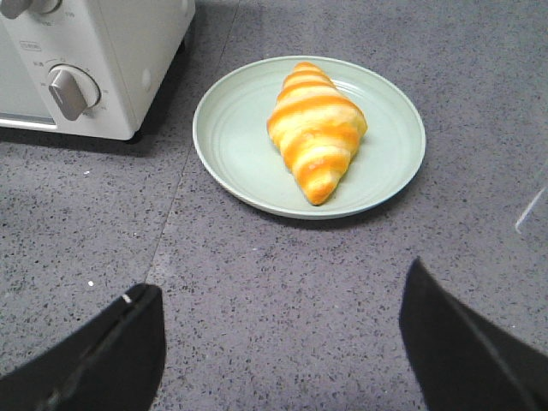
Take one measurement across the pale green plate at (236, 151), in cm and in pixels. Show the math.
True size ~ 18.9 cm
Edges: (193, 137), (425, 137)
Apparent size = 425 - 193 = 232 px
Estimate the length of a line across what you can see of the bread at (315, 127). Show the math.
True size ~ 7.1 cm
Edges: (283, 159), (347, 97)
Apparent size = sqrt((347 - 283)**2 + (159 - 97)**2) = 89 px
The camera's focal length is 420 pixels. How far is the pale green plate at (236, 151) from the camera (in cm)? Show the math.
Depth = focal length * true size / apparent size = 420 * 18.9 / 232 = 34.2 cm
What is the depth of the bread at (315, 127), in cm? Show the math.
Depth = focal length * true size / apparent size = 420 * 7.1 / 89 = 33.5 cm
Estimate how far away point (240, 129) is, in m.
0.38
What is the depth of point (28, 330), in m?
0.27
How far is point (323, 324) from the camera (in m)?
0.27
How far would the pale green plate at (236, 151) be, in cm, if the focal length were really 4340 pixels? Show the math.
Depth = focal length * true size / apparent size = 4340 * 18.9 / 232 = 353.6 cm
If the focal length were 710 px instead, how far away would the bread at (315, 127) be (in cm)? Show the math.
Depth = focal length * true size / apparent size = 710 * 7.1 / 89 = 56.6 cm
